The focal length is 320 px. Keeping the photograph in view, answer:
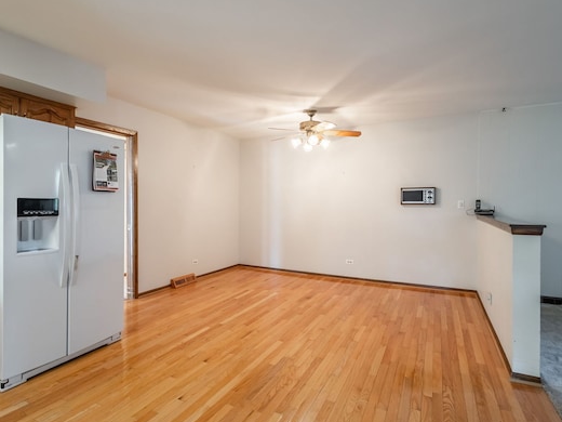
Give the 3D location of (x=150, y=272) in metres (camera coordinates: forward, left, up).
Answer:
(4.53, 1.91, -0.89)

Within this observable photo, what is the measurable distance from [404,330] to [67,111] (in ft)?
13.5

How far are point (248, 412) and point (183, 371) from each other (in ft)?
2.33

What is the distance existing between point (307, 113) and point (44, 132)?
320cm

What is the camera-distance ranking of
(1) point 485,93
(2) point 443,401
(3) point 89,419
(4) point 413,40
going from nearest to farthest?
(3) point 89,419 < (2) point 443,401 < (4) point 413,40 < (1) point 485,93

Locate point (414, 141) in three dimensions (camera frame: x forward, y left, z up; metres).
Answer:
(5.14, -2.07, 1.09)

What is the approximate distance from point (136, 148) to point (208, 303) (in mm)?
2313

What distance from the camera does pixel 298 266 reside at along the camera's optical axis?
6.05 metres

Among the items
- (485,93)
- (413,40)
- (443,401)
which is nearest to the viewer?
(443,401)

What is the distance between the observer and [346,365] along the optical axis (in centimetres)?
265

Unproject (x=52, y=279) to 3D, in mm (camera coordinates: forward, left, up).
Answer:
(2371, 1787, -536)

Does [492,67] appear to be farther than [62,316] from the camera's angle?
Yes

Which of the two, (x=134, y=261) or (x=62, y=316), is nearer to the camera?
(x=62, y=316)

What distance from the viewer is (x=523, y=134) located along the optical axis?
4648mm

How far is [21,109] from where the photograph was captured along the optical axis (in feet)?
8.78

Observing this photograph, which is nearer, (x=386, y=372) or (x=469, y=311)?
(x=386, y=372)

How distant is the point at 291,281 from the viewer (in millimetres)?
5390

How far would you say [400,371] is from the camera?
102 inches

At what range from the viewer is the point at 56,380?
2267 millimetres

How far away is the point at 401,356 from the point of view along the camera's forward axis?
9.32ft

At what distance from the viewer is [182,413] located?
6.42 feet

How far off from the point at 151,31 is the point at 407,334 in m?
3.61

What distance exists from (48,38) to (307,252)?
15.6 ft
